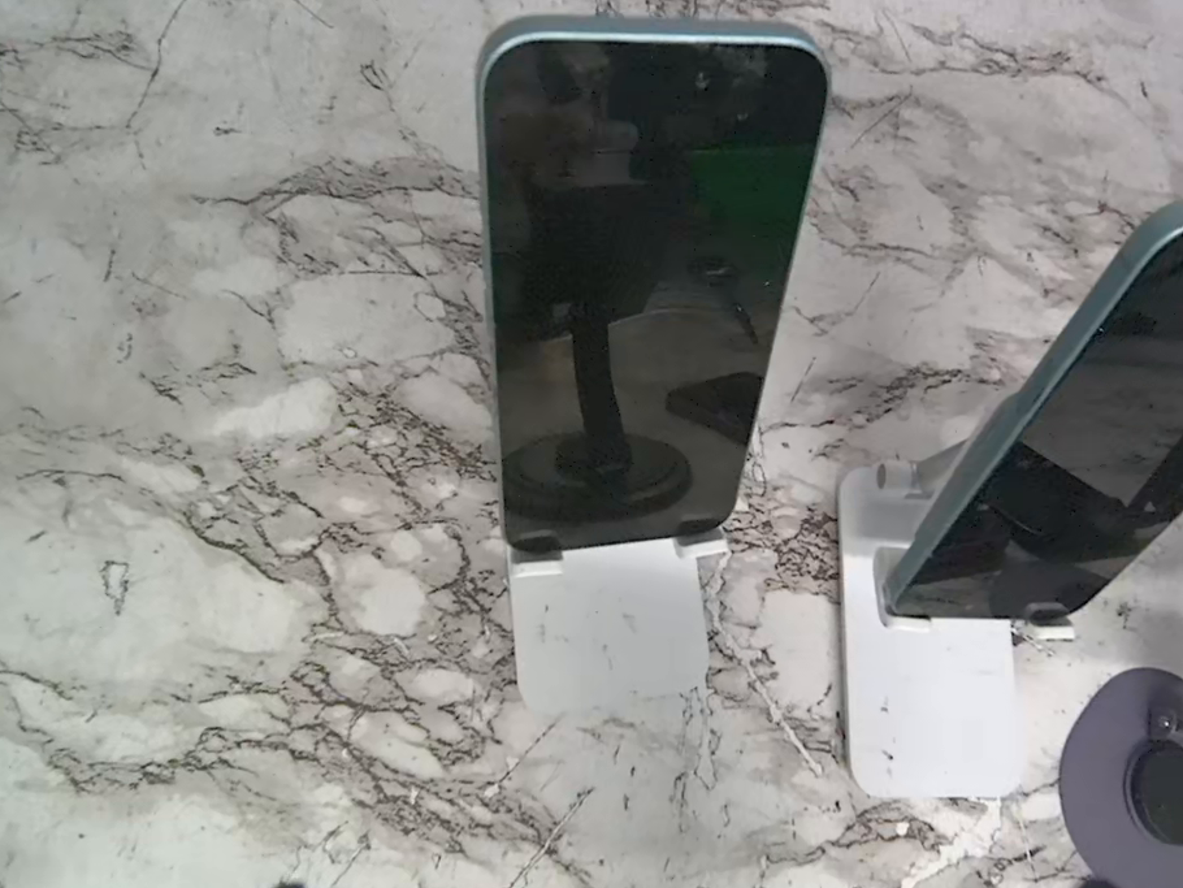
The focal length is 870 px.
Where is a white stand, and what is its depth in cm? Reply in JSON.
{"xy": [610, 626], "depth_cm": 29.8}
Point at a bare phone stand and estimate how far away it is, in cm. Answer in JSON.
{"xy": [1164, 793], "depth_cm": 32.2}
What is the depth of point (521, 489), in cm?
23.6
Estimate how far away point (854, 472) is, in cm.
32.8
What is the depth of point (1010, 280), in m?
0.374
